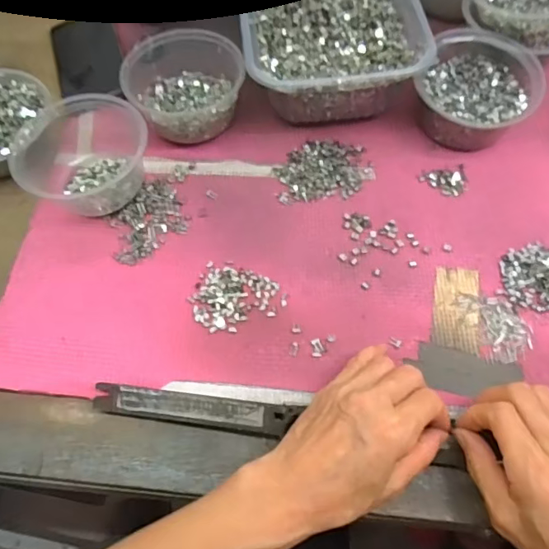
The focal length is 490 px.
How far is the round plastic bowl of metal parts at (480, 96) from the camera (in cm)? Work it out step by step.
Edges: (414, 89), (546, 89)
Actual size: about 12.5 cm
Size in pixels = 546 - 414 = 132 px
Depth = focal length * actual size / size in pixels = 490 * 12.5 / 132 = 46.4 cm
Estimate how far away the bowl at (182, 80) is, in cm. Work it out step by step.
Edges: (119, 78), (245, 78)
Actual size: about 12.4 cm
Size in pixels = 245 - 119 = 126 px
Depth = focal length * actual size / size in pixels = 490 * 12.4 / 126 = 48.2 cm
